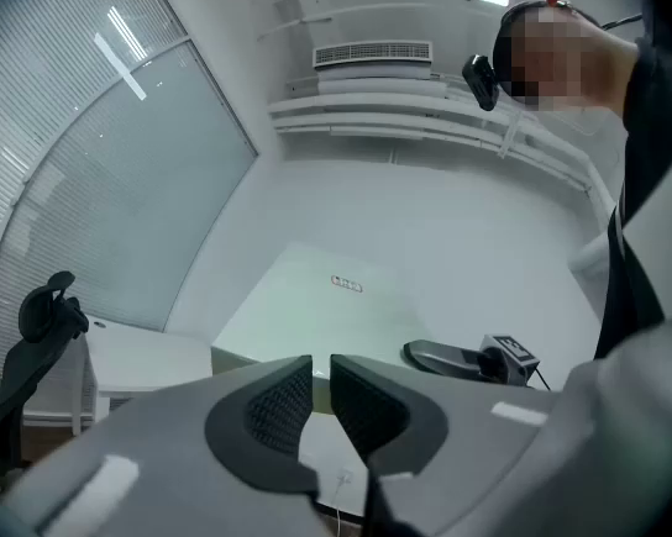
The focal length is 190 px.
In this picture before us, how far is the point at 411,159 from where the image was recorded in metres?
1.36

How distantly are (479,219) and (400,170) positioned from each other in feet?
2.24

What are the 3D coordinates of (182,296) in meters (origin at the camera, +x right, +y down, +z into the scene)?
(-1.131, 0.210, 1.116)

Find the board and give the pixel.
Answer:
(327, 312)

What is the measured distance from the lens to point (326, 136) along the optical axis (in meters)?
1.64

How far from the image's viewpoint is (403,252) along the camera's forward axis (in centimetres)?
111.5

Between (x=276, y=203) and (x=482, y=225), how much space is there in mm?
1533

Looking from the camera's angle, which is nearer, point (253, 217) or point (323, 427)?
point (323, 427)

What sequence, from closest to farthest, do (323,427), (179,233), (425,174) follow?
(323,427)
(179,233)
(425,174)

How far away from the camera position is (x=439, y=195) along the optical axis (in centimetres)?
120.6

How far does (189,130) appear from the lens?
2.766 feet

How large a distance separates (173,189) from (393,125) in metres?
1.50

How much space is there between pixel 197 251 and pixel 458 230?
1.83 metres

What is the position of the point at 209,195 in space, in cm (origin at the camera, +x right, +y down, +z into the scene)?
(-94.3, -55.4, 117.0)

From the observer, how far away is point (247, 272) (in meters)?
1.22

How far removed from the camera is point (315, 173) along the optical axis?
4.800 ft

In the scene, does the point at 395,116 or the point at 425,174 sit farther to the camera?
the point at 425,174

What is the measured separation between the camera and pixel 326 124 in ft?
3.97
